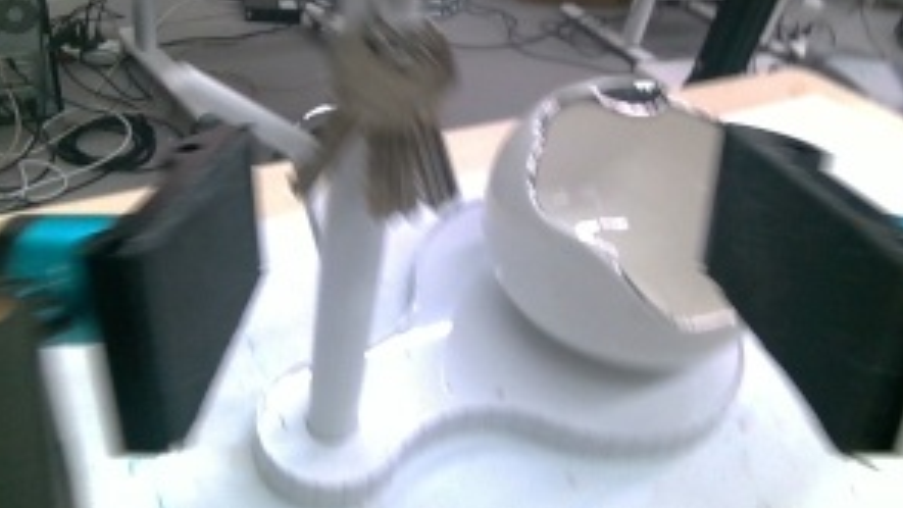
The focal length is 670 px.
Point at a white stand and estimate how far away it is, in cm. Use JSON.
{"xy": [466, 371], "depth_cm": 28.8}
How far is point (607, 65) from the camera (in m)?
2.341
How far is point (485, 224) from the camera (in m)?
0.300
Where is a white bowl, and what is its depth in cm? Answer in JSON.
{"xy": [604, 179], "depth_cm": 35.5}
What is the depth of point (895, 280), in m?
0.067
